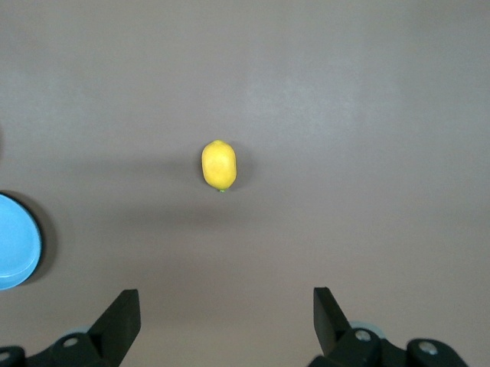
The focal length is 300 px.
Query: Find the gripper-frame vertical offset from the pointing axis to the lemon at 218,157.
Result: up: 0.067 m
Query: Which way to the lemon at 218,157 from the tool tip, left or right?
Result: left
Query: How far forward, along the gripper's axis, is the lemon at 218,157 from the tips of the jaws?
Result: about 0.348 m
